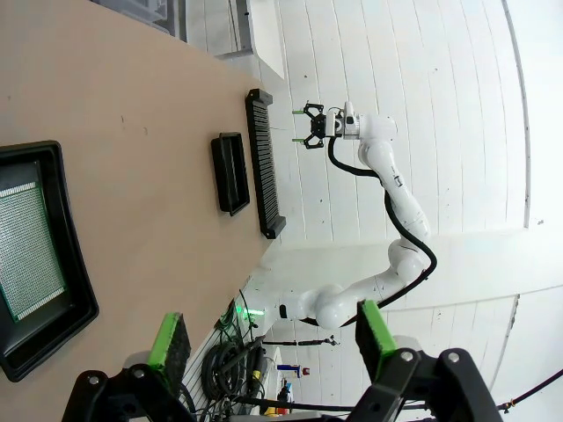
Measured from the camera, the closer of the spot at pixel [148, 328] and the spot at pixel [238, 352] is the spot at pixel [148, 328].
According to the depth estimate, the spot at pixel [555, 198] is 67.3 in from the camera.
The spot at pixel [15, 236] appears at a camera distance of 8.8 in.
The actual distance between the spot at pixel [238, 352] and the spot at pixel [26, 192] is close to 37.1 in.
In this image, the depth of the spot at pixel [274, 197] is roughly 44.0 in.
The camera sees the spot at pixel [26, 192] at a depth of 9.5 in.
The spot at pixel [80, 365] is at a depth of 11.1 in.
